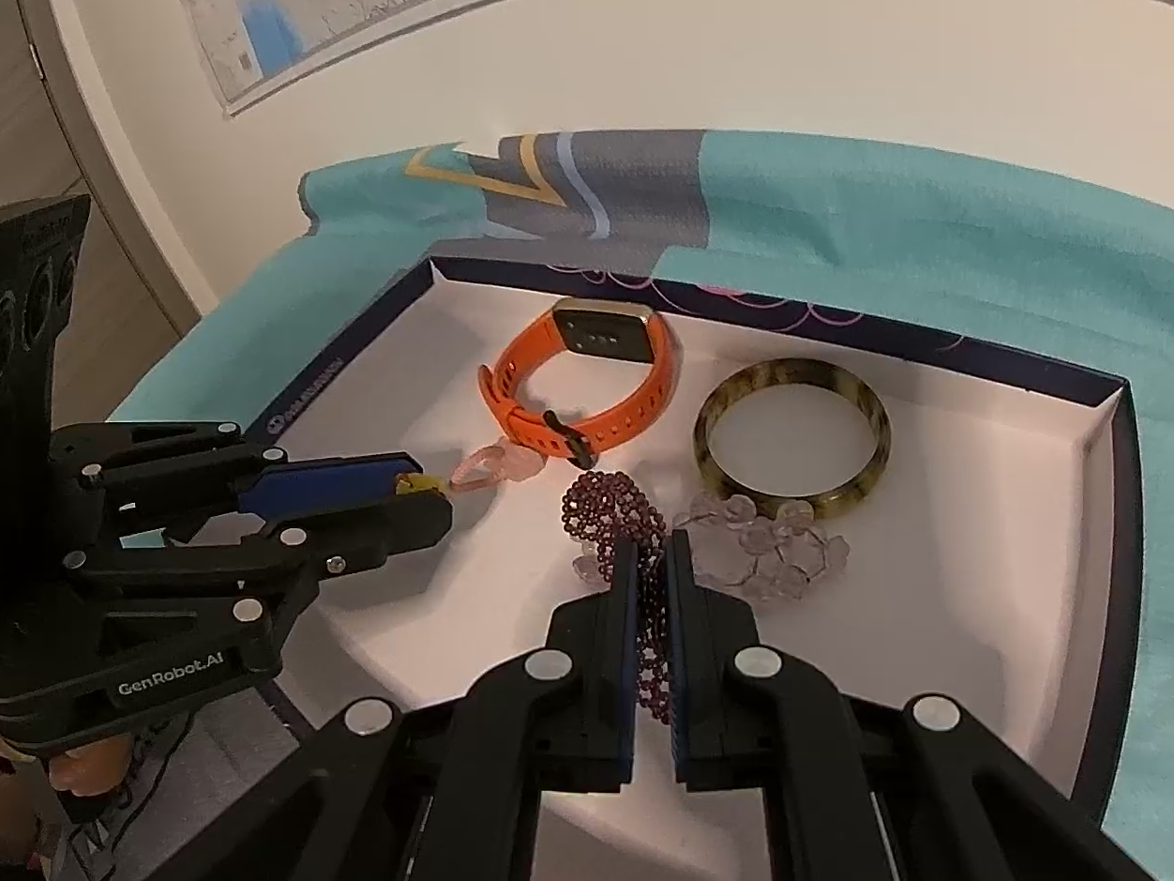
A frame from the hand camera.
**the orange watch, width
Use centimetres.**
7

**Please report the distance between the lens and the orange watch. Use centimetres.**
21

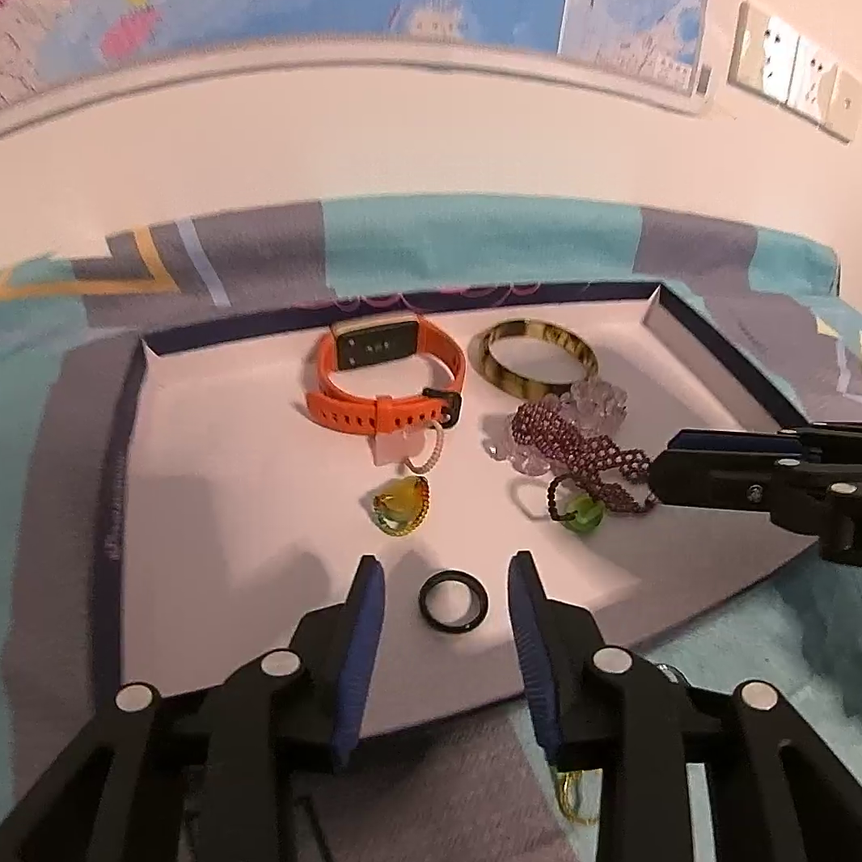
**the yellow pendant, width
Use centimetres.**
2

**Please report the distance between the lens and the orange watch. Use centimetres.**
23

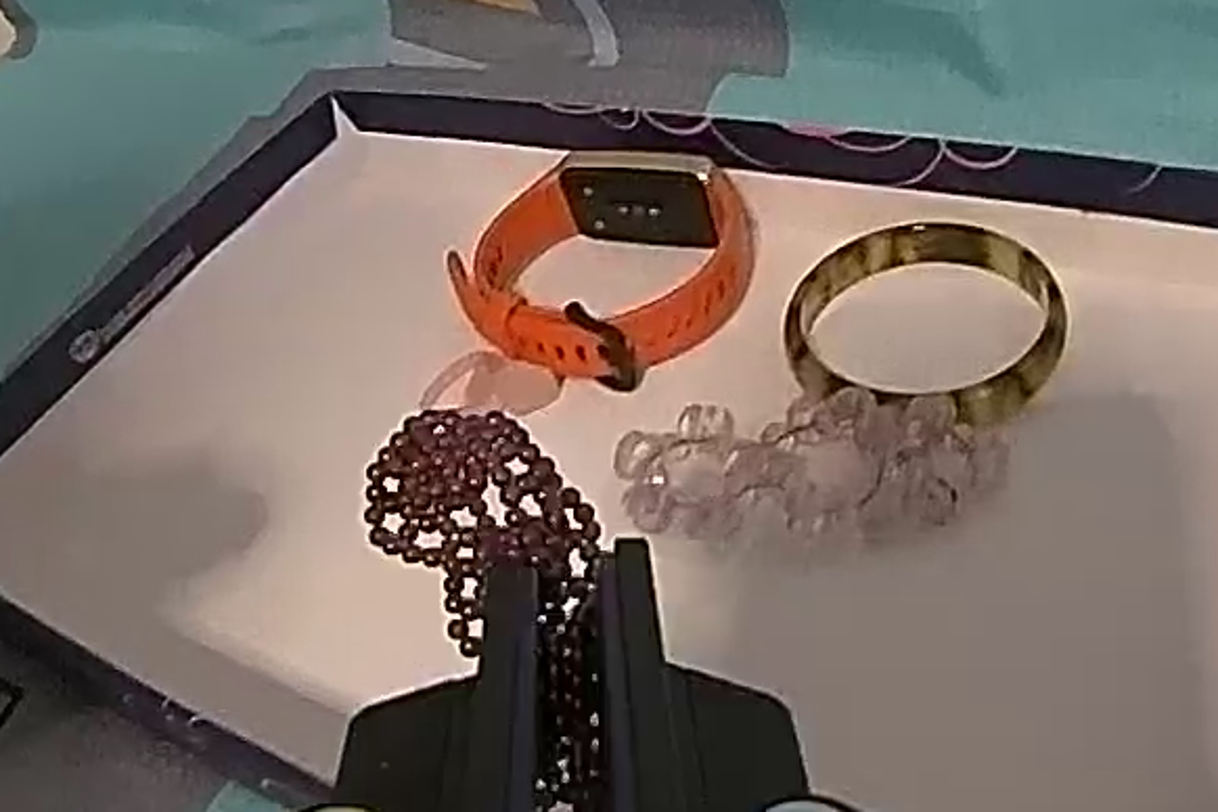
**Please report the distance between the lens and the orange watch. Use centimetres.**
32

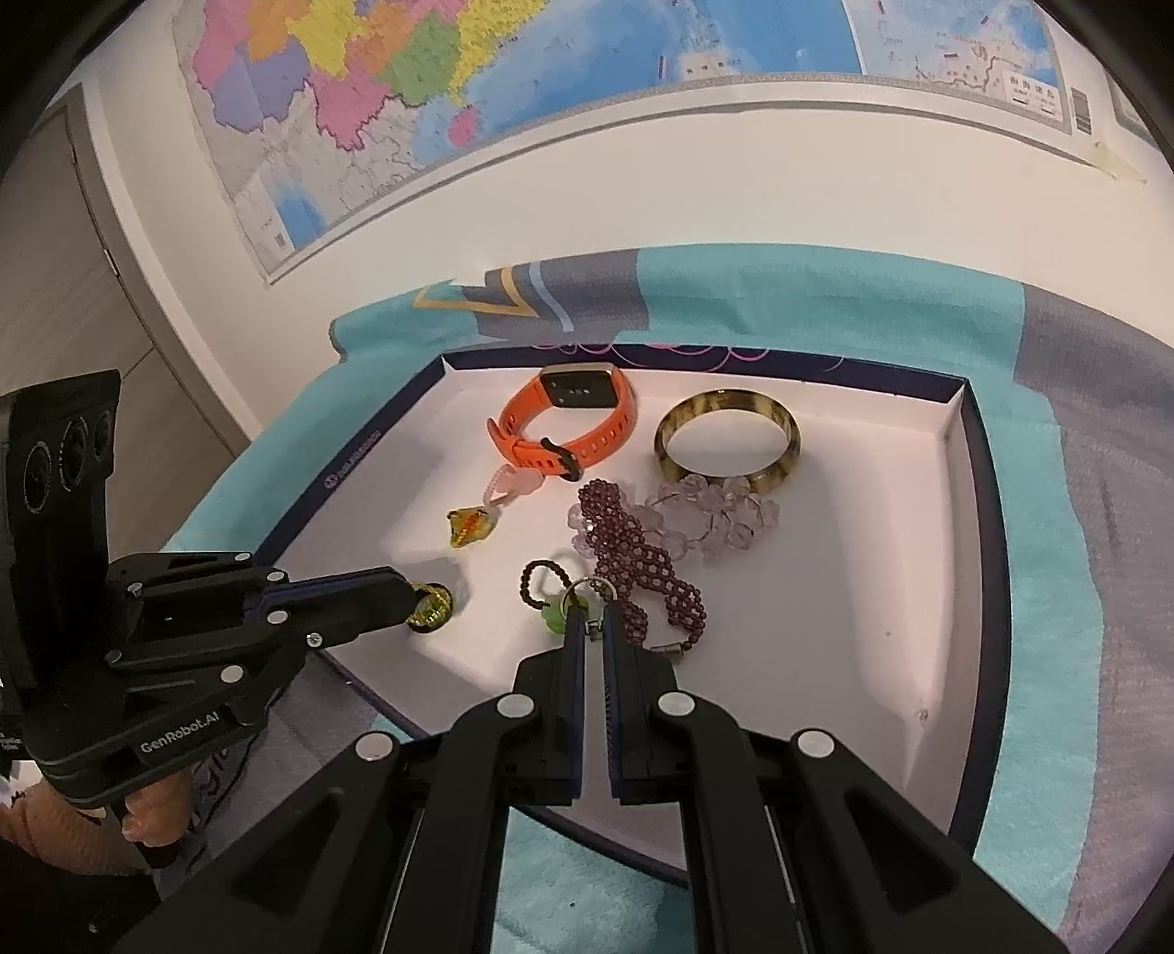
**Please report the distance between the lens and the orange watch. Use centimetres.**
22

